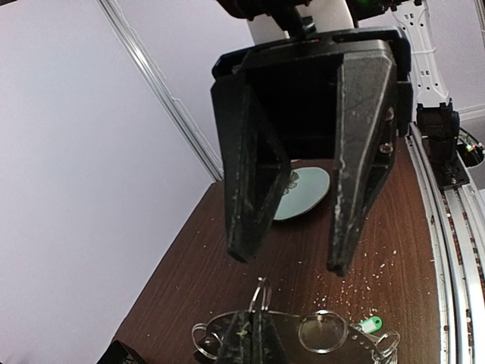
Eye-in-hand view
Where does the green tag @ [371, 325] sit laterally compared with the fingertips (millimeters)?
170 mm right
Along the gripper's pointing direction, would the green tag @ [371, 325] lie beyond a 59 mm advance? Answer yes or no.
yes
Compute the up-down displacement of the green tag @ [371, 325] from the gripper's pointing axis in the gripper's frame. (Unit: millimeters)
214 mm down
